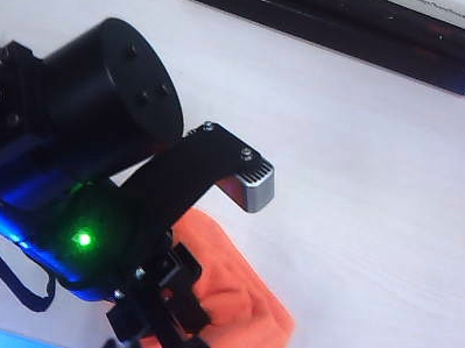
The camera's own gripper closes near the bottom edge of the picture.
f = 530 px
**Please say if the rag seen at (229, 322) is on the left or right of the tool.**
right

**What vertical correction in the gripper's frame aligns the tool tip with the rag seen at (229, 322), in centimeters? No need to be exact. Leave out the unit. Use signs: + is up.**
-19

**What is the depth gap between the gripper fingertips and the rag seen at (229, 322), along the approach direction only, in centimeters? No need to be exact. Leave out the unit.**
16

